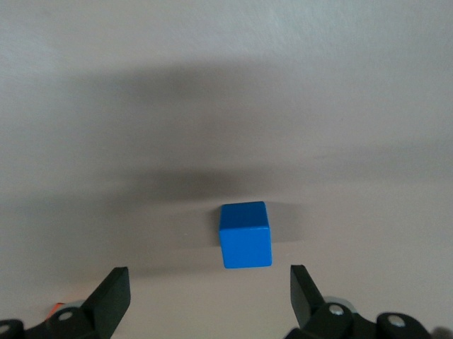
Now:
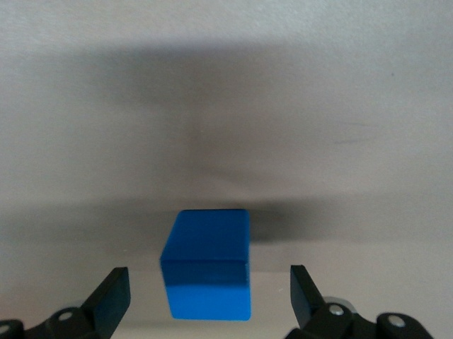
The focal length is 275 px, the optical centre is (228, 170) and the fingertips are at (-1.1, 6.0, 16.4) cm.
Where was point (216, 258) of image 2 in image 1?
[250, 227]
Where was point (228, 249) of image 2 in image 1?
[256, 222]
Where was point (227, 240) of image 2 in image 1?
[255, 218]
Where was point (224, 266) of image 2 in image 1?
[254, 231]
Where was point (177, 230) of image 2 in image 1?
[223, 215]
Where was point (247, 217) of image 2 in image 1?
[265, 205]
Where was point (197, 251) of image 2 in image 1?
[238, 224]
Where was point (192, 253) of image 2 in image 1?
[235, 225]
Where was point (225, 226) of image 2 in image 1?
[252, 211]
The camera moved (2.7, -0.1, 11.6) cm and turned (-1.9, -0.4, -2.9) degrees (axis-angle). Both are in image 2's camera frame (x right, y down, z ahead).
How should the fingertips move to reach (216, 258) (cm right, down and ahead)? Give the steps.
In image 1: (250, 227)
Lens distortion: small
Corrected for the turn = (250, 227) rotated by (1.9, 0.4, 2.9) degrees = (249, 219)
Shift in y = 219 − 258 = -39 px
Pixels from centre = 219 − 170 = 49 px
Depth = (focal length × move down − pixels from centre × move ahead) ÷ shift = (275 × (-0.1) − 49 × 11.6) ÷ (-39) = (-27.5 − 568.4) ÷ (-39) = -595.9 ÷ (-39) = 15.3 cm
Right of the camera = (x − centre x) × depth ÷ focal length = (216 − 228) × 15.3 ÷ 275 = -0.7 cm
Down from the camera = (y − centre y) × depth ÷ focal length = (258 − 170) × 15.3 ÷ 275 = 4.9 cm
From the fingertips = (right, down, depth) − fingertips = (-0.7, 4.9, 15.3) − (-1.1, 6.0, 16.4) = (0.4, -1.1, -1.1) cm
Would the fingertips close on that exact spot? maybe
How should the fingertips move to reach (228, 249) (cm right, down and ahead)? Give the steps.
In image 1: (256, 222)
Lens distortion: small
Corrected for the turn = (256, 222) rotated by (1.9, 0.4, 2.9) degrees = (255, 214)
Shift in y = 214 − 249 = -35 px
Pixels from centre = 214 − 170 = 44 px
Depth = (focal length × move down − pixels from centre × move ahead) ÷ shift = (275 × (-0.1) − 44 × 11.6) ÷ (-35) = (-27.5 − 510.4) ÷ (-35) = -537.9 ÷ (-35) = 15.4 cm
Right of the camera = (x − centre x) × depth ÷ focal length = (228 − 228) × 15.4 ÷ 275 = 0.0 cm
Down from the camera = (y − centre y) × depth ÷ focal length = (249 − 170) × 15.4 ÷ 275 = 4.4 cm
From the fingertips = (right, down, depth) − fingertips = (0.0, 4.4, 15.4) − (-1.1, 6.0, 16.4) = (1.1, -1.6, -1.0) cm
Would the fingertips close on that exact spot? maybe
